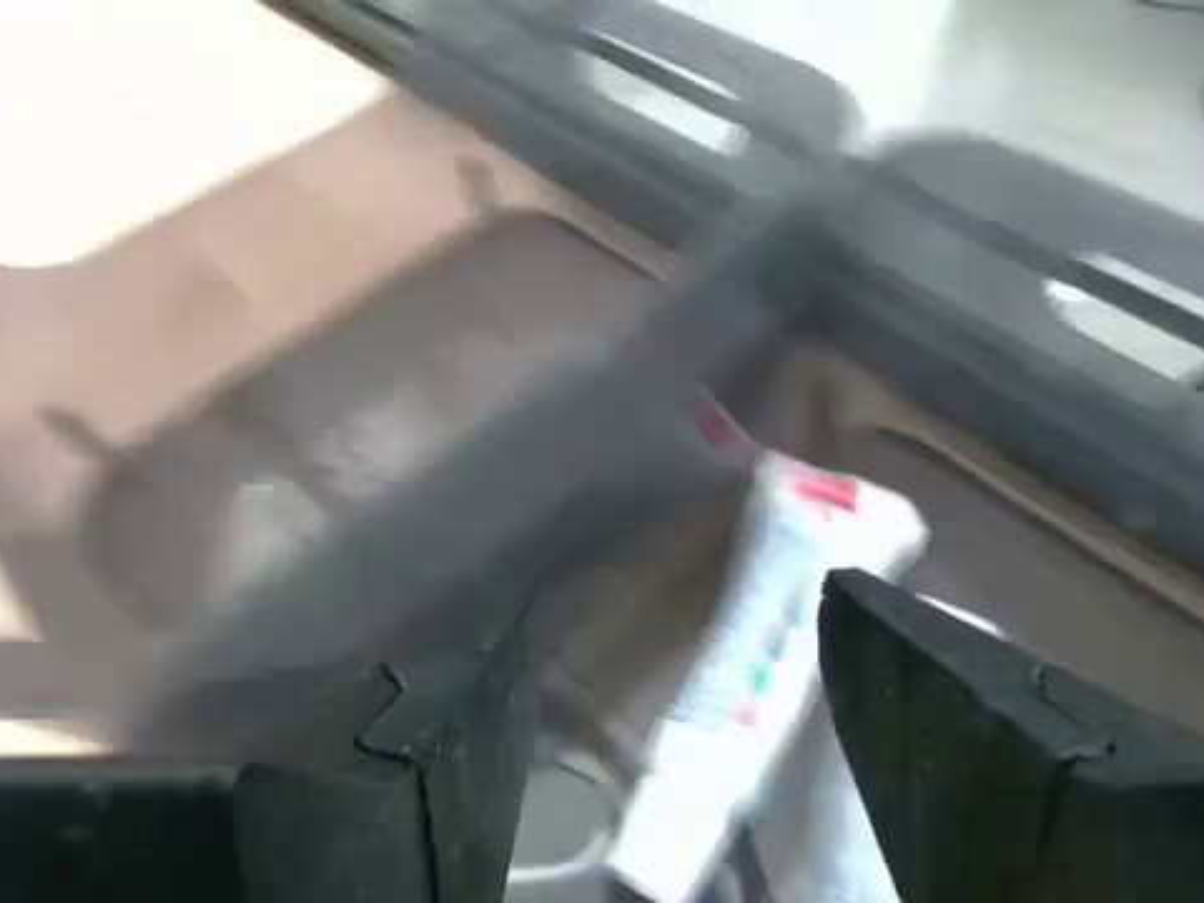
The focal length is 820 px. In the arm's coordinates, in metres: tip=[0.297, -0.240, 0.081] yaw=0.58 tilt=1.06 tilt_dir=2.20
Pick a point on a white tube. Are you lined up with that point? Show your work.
White tube: at (768, 658)
Spot straight below the gripper: (679, 751)
Error right in the image ≈ 0.019 m
Error up in the image ≈ 0.018 m
Image right, in the arm's axes = (cos(yaw), sin(yaw)) = (cos(0.58), sin(0.58)) = (0.836, 0.548)
Image up, in the arm's axes = (-sin(yaw), cos(yaw)) = (-0.548, 0.836)
Move = error right * image right + error up * image up = 0.019 * (0.836, 0.548) + 0.018 * (-0.548, 0.836) = (0.006, 0.025) m
Goal = tip + move = (0.297, -0.240) + (0.006, 0.025) = (0.303, -0.215) m
Distance to move = sqrt(0.006^2 + 0.025^2) = 0.026 m
Lined up (within 0.02 m)? 0.026 >= 0.02, so no
